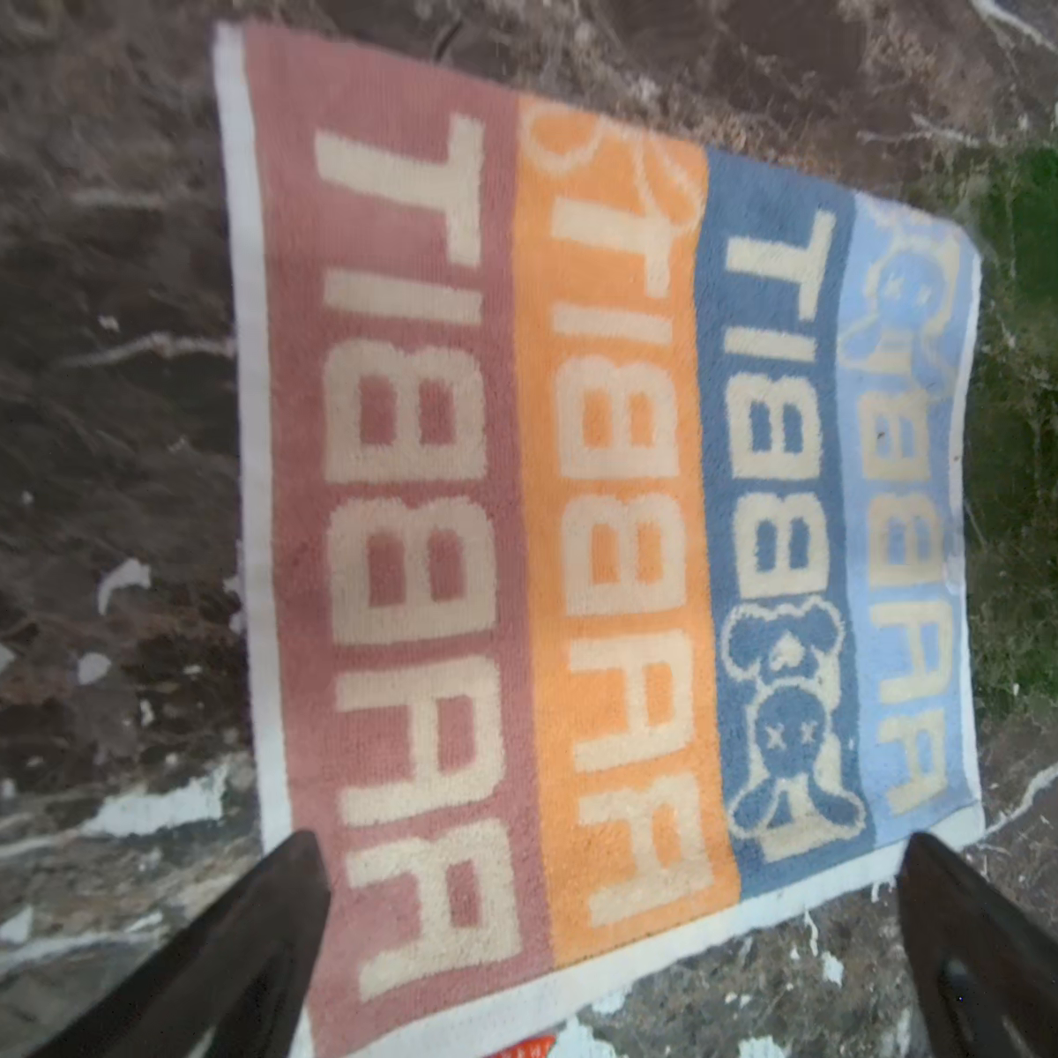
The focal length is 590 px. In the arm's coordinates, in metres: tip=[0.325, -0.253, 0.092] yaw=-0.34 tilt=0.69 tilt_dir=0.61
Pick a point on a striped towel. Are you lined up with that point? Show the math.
Striped towel: at (607, 459)
Where the gripper would land, going straight down: (475, 748)
Error right in the image ~ 0.039 m
Error up in the image ~ 0.079 m
Image right, in the arm's axes = (cos(yaw), sin(yaw)) = (cos(-0.34), sin(-0.34)) = (0.943, -0.333)
Image up, in the arm's axes = (-sin(yaw), cos(yaw)) = (0.333, 0.943)
Move = error right * image right + error up * image up = 0.039 * (0.943, -0.333) + 0.079 * (0.333, 0.943) = (0.063, 0.062) m
Goal = tip + move = (0.325, -0.253) + (0.063, 0.062) = (0.388, -0.191) m
Distance to move = sqrt(0.063**2 + 0.062**2) = 0.088 m
Lined up (within 0.02 m)? 0.088 >= 0.02, so no
